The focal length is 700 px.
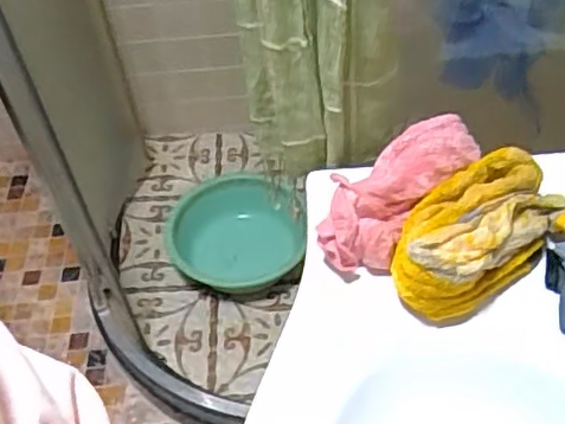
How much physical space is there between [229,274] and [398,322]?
1.106m

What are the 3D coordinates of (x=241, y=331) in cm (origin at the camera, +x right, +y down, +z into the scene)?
(-10.0, 28.7, 168.4)

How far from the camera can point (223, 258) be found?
174.2 centimetres

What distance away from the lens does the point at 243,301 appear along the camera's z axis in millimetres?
1741

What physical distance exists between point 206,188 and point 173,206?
0.369ft

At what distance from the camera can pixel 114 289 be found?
170.4cm

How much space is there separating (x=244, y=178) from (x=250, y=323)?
41.0 centimetres

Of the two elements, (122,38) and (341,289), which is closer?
(341,289)

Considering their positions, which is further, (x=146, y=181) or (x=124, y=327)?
(x=146, y=181)

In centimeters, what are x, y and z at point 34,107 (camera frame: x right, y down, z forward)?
(-39.1, -16.6, 111.7)

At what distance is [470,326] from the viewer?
24.25 inches

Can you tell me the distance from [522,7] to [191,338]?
3.726 feet

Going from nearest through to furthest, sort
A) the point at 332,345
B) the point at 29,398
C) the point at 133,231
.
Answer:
the point at 29,398, the point at 332,345, the point at 133,231

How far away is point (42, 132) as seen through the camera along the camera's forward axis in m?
1.152

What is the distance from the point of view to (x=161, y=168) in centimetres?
211.8

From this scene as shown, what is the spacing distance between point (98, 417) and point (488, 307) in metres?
0.385

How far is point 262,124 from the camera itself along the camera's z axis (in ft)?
2.529

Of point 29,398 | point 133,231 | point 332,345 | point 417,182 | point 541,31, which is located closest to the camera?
point 29,398

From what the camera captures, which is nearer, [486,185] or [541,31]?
[486,185]

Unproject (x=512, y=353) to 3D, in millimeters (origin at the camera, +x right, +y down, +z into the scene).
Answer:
(200, 123, 601)

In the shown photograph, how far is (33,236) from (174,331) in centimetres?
62.4

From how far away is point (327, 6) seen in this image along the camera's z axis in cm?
62.8

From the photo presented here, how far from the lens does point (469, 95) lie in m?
0.832
